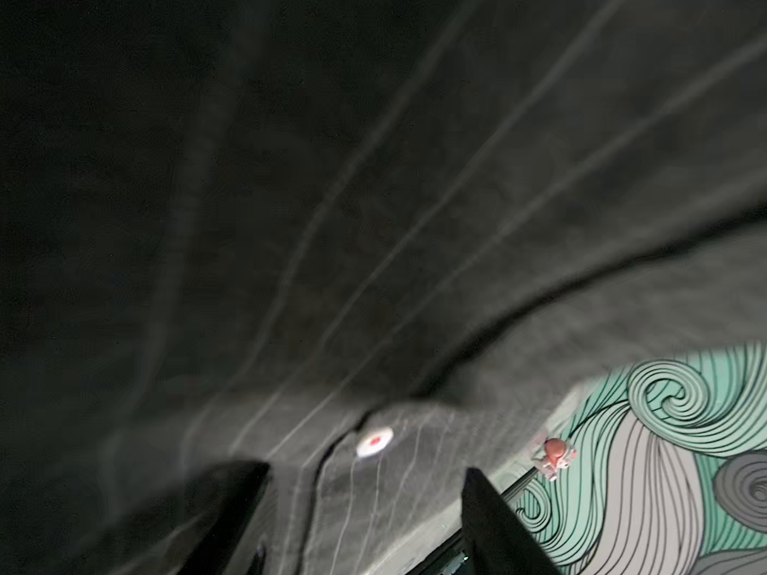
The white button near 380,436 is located 0.8 in from the end effector's fingertips.
